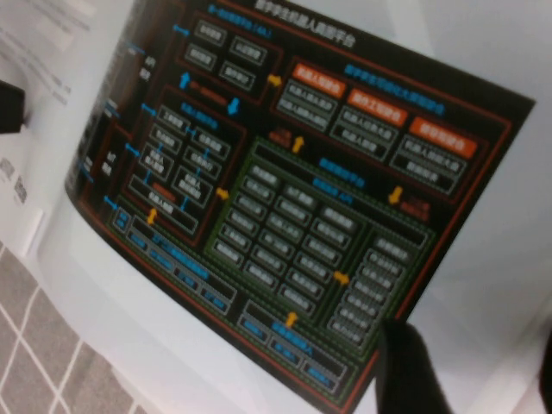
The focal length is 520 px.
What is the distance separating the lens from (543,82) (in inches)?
4.84

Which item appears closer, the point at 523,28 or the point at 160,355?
the point at 523,28

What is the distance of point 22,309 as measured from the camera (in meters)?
0.28

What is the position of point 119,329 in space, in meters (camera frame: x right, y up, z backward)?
(-0.066, -0.047, -0.223)

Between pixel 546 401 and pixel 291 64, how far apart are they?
4.55 inches

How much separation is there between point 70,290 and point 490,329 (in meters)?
0.19

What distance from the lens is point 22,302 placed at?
28.4 centimetres

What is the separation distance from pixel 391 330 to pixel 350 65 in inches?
3.22

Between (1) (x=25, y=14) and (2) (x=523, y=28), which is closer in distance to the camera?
(2) (x=523, y=28)

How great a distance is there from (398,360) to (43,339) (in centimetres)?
22.6

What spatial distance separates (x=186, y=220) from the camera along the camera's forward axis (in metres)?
0.19

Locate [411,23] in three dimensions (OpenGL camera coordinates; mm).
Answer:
(38, 53, -144)

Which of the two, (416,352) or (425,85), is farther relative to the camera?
(425,85)

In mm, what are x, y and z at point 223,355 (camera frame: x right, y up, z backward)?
(-18, -49, -187)

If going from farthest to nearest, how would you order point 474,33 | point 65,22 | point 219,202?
point 65,22
point 219,202
point 474,33

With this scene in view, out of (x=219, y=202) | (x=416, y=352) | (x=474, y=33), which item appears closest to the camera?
(x=416, y=352)

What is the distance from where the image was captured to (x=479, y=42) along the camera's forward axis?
0.13 meters

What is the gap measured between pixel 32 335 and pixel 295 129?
19.4cm

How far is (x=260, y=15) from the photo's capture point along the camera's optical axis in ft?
0.56

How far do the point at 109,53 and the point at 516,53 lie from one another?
0.17m

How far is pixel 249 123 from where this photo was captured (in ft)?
0.57

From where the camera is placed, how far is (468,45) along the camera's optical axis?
13.5cm

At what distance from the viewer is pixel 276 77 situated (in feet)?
0.55
